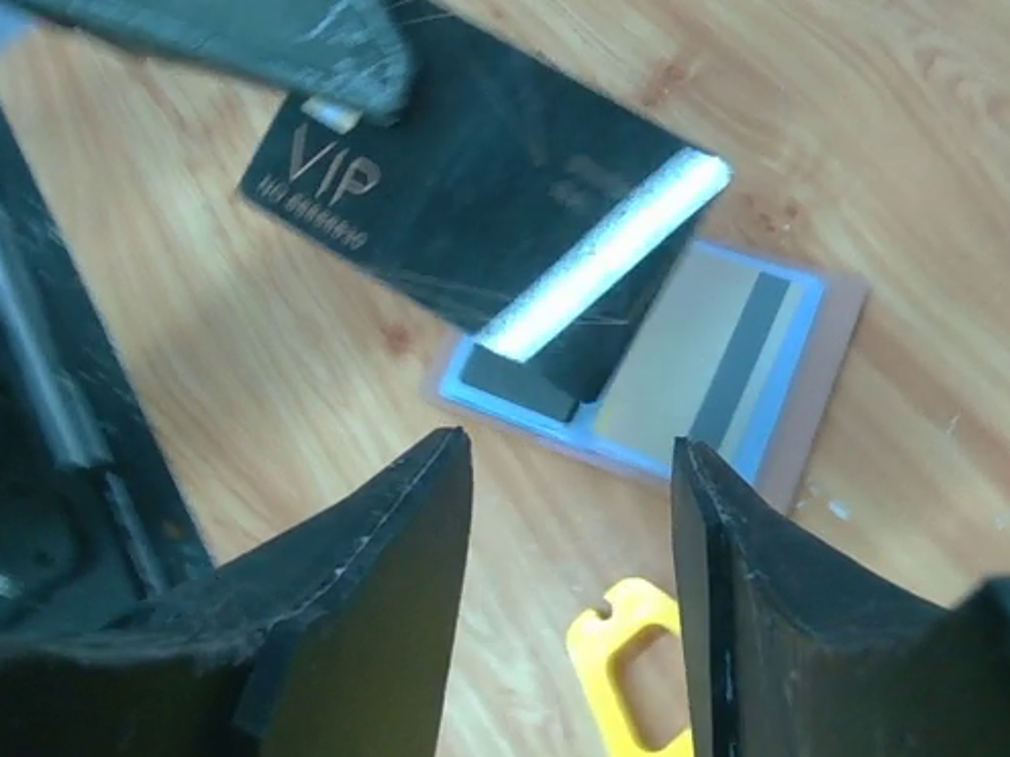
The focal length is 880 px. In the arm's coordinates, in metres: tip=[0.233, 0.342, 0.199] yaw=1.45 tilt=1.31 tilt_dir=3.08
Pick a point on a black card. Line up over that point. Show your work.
Black card: pixel (451, 198)
Spot straight below the gripper: (698, 605)
Gap right in the picture ≈ -0.023 m
Gap up in the picture ≈ 0.051 m
Picture right, in the arm's axes = (cos(yaw), sin(yaw)) = (cos(1.45), sin(1.45)) = (0.121, 0.993)
Picture up, in the arm's axes = (-sin(yaw), cos(yaw)) = (-0.993, 0.121)
Move = gap right · picture right + gap up · picture up = -0.023 · (0.121, 0.993) + 0.051 · (-0.993, 0.121) = (-0.053, -0.017) m
New position = tip + move = (0.233, 0.342) + (-0.053, -0.017) = (0.180, 0.325) m
Distance to move = √((-0.053)² + (-0.017)²) = 0.056 m
Lined up to begin with (within 0.02 m)? 0.056 ≥ 0.02, so no
